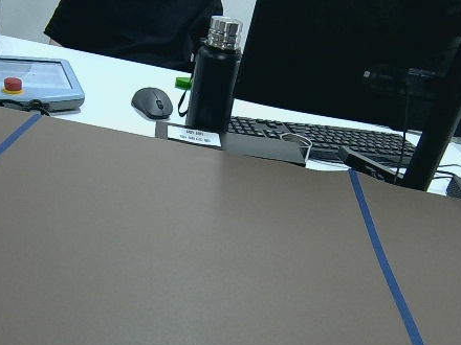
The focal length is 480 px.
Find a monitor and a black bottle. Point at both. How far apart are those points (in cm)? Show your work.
Monitor: at (356, 44), depth ≈ 64.6 cm
Black bottle: at (219, 54), depth ≈ 68.9 cm
Offset in the image plane ≈ 18.2 cm
Depth offset = 68.9 − 64.6 = 4.3 cm
Straight-line distance = √(offset in the image plane² + depth offset²) = √(18.2² + 4.3²) = 18.7 cm
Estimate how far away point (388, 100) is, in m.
0.690
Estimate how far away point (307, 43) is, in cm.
64.4
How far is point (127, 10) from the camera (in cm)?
141.5
